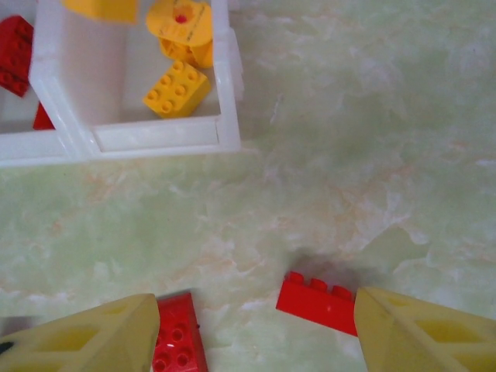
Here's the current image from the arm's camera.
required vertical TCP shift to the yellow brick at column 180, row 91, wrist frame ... up by 4 cm
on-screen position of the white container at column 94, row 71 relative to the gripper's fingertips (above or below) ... above
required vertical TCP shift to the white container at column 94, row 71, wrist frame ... up by 6 cm
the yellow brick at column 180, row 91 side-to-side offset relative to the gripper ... left by 6 cm
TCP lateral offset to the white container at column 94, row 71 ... left by 12 cm
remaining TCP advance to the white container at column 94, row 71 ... 17 cm
